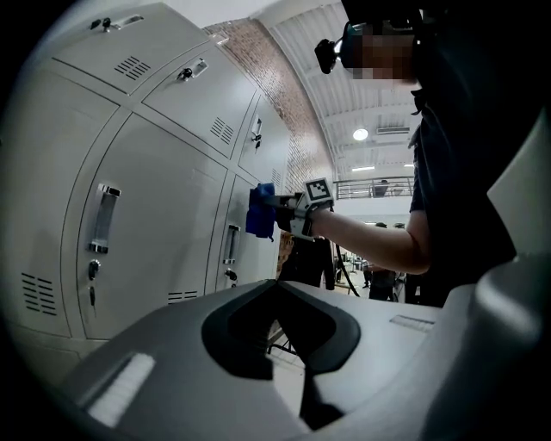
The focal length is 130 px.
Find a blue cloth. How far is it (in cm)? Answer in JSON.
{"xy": [261, 214], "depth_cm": 36.0}
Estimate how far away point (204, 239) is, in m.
0.272
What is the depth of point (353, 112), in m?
3.352
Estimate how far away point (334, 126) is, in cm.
396.5
